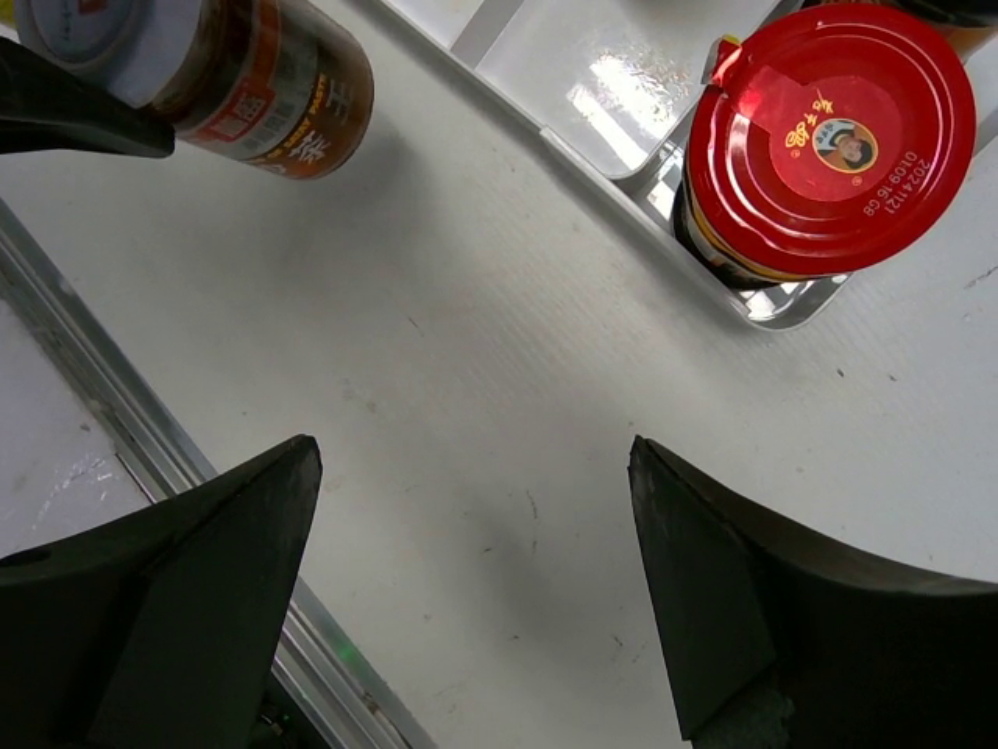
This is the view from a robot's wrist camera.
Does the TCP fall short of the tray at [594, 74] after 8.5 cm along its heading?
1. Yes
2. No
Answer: 1.
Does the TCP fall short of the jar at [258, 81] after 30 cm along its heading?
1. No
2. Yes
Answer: 1.
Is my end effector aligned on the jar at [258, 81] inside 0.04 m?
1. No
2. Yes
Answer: 1.
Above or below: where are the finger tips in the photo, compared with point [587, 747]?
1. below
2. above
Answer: 2.
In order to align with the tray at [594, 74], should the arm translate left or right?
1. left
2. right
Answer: 2.
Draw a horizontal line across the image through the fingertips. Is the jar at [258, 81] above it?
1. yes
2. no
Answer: 1.
